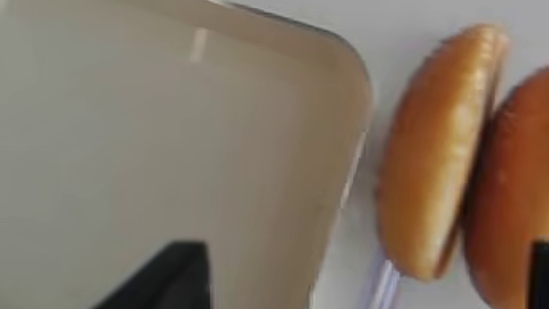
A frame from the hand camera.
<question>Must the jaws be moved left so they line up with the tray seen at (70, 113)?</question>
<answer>Yes</answer>
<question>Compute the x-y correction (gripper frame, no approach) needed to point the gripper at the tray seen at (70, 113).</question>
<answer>Left: 13.3 centimeters, then down: 5.3 centimeters</answer>
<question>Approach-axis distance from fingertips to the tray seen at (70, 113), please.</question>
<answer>22.5 centimeters</answer>
